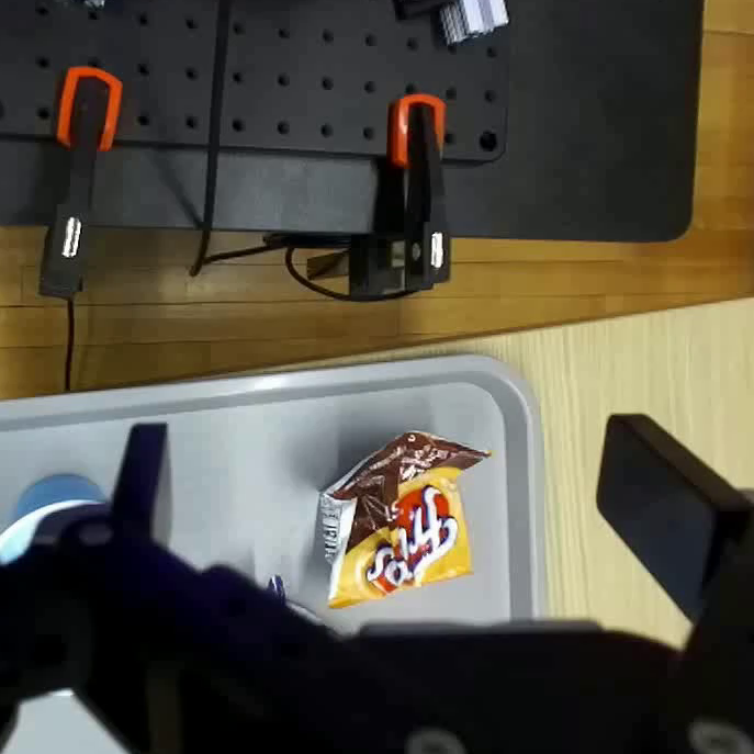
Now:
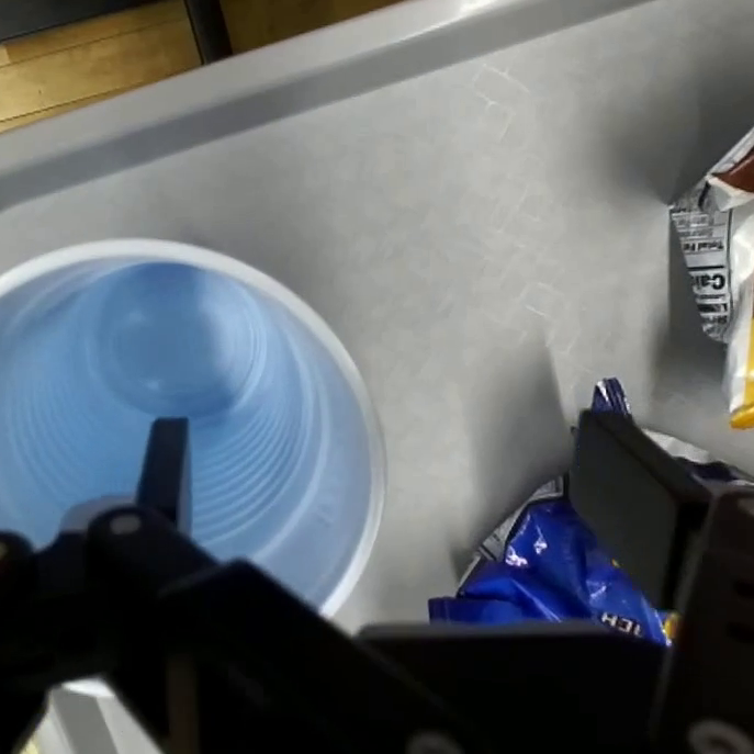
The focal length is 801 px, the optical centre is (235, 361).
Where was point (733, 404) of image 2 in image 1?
[330, 596]
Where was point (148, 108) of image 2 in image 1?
[80, 403]
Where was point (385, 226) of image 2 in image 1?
[184, 478]
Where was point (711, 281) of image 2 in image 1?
[331, 533]
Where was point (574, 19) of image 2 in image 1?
[287, 398]
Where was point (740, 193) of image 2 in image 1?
[340, 500]
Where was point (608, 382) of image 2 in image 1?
[276, 577]
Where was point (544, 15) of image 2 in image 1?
[274, 395]
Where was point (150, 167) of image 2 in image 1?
[70, 427]
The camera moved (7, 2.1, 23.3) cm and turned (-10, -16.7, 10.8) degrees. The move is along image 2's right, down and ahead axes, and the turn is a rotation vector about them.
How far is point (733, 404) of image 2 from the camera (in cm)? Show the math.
Match in image 1: (330, 596)
Lens distortion: small
Corrected for the turn = (330, 596) rotated by (10, 16.7, -10.8) degrees = (607, 418)
Parallax in x = 607 - 733 = -126 px
Pixels from centre = 607 - 235 = 372 px
Depth = (focal length * move right - pixels from centre * move ahead) / parallax = (801 * 7 - 372 * 23.3) / (-126) = (5607 - 8667.6) / (-126) = -3060.6 / (-126) = 24.3 cm
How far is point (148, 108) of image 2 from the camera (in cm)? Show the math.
Match in image 1: (80, 403)
Lens distortion: small
Corrected for the turn = (80, 403) rotated by (10, 16.7, -10.8) degrees = (312, 269)
Parallax in x = 312 - 148 = 164 px
Pixels from centre = 312 - 235 = 77 px
Depth = (focal length * move right - pixels from centre * move ahead) / parallax = (801 * 7 - 77 * 23.3) / 164 = (5607 - 1794.1) / 164 = 3812.9 / 164 = 23.2 cm
